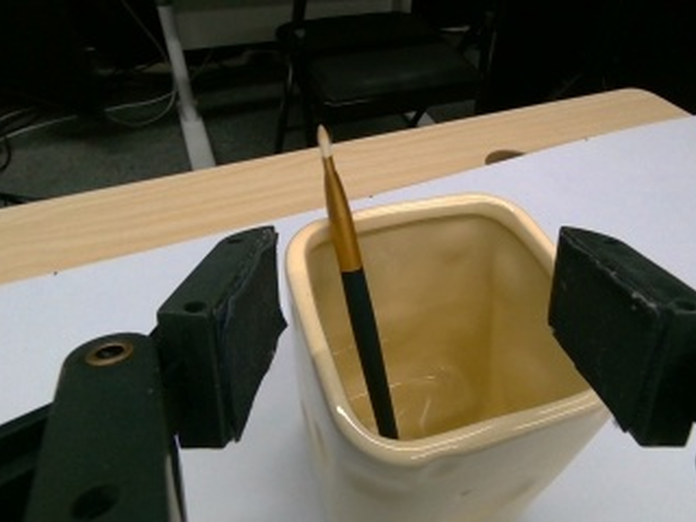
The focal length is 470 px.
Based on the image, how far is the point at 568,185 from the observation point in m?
0.345

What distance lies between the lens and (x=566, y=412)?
0.104 meters

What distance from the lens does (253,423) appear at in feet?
0.716

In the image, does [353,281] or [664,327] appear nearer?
[664,327]

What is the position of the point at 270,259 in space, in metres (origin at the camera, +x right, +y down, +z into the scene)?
(-0.016, 0.000, 0.099)

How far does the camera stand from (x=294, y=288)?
13.0 centimetres

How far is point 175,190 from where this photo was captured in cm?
37.1

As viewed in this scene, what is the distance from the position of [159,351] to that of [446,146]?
384mm

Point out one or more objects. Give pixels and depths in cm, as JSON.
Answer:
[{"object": "cream cup", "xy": [490, 457], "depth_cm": 10.6}, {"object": "brush", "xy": [351, 286], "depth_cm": 14.6}]

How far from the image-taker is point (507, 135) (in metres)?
0.434

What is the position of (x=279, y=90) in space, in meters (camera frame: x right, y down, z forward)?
(-0.260, -0.658, 1.842)

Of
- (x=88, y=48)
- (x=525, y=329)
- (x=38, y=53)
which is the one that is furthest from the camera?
(x=88, y=48)

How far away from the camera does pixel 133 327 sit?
0.256 metres

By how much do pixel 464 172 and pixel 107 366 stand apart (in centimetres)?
32.4

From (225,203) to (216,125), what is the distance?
1409 mm

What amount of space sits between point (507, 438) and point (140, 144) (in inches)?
66.80

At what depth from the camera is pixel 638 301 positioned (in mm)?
73

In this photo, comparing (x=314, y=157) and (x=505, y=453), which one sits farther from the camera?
(x=314, y=157)
